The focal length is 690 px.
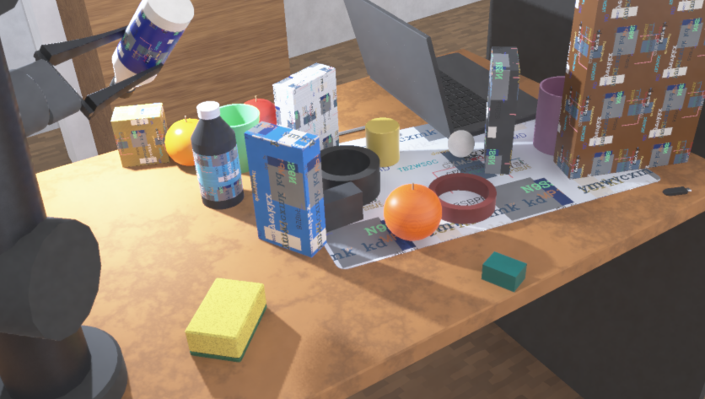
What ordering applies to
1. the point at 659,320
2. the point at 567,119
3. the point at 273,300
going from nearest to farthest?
the point at 273,300 < the point at 567,119 < the point at 659,320

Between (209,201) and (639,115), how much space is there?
63.6 cm

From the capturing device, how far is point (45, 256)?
1.950 ft

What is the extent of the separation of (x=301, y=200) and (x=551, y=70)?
762 millimetres

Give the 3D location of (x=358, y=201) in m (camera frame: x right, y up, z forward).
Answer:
(0.009, -0.002, 0.957)

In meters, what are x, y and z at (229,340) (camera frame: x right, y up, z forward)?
(-0.131, -0.151, 0.742)

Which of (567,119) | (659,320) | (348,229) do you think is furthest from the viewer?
(659,320)

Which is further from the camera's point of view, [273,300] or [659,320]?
[659,320]

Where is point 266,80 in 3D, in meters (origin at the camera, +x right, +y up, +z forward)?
(-0.262, 0.363, 2.121)

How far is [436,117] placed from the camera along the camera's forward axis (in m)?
1.16

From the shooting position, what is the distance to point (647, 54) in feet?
3.13

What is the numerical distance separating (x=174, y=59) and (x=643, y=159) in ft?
4.35

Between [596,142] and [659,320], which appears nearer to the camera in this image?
[596,142]

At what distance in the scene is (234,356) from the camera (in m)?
0.76

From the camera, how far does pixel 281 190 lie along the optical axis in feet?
2.87

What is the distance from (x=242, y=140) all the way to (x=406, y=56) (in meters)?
0.30

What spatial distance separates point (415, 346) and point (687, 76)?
57.0 centimetres

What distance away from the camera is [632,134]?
3.355 feet

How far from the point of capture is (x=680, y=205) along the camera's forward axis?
0.98 metres

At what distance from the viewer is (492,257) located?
85.9 centimetres

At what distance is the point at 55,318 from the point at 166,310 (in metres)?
0.23

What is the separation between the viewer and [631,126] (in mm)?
1014
